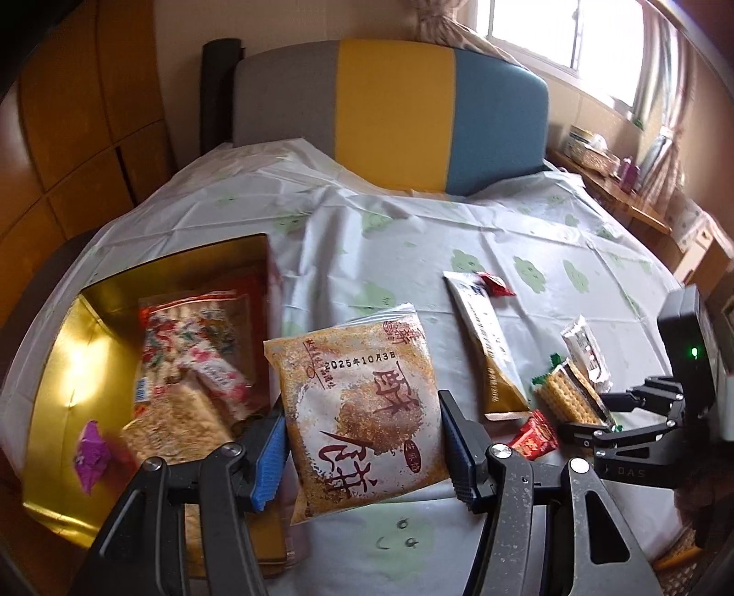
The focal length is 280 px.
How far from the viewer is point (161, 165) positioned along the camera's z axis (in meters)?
0.903

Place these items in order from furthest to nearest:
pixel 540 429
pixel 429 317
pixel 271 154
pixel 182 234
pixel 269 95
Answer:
pixel 269 95 > pixel 271 154 > pixel 182 234 > pixel 429 317 > pixel 540 429

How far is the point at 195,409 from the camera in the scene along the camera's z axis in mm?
152

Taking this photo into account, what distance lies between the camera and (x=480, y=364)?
8.80 inches

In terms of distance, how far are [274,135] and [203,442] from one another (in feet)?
3.092

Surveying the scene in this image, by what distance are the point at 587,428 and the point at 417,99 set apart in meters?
0.922

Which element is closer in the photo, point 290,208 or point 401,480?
point 401,480

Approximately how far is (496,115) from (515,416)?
3.080 feet

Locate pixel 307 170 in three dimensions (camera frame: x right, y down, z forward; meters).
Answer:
(-0.116, -0.304, 0.510)

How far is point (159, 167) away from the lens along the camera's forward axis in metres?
0.893

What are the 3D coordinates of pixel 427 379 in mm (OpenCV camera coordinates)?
(24, 23, 103)

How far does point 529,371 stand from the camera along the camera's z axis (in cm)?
22.2

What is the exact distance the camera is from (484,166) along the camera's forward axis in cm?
78.4

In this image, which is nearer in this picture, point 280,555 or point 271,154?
point 280,555

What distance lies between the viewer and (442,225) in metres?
0.359

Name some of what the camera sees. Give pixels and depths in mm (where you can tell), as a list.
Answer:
- sesame pastry packet [360, 412]: 97 mm
- tablecloth [404, 239]: 332 mm
- gold-lined box [55, 394]

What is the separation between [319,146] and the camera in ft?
2.565

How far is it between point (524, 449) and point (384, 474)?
135 millimetres
